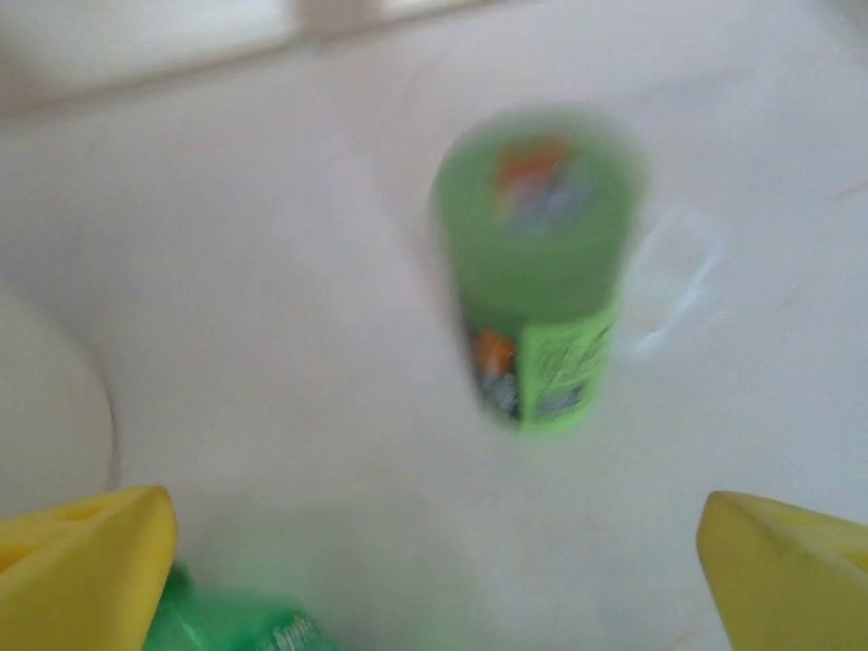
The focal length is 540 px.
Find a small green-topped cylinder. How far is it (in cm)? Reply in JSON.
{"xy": [536, 271], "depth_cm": 12.5}
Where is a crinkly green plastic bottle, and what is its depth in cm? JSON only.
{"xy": [224, 628], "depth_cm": 14.0}
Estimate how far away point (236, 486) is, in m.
0.211
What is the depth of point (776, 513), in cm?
8.1
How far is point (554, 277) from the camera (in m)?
0.125
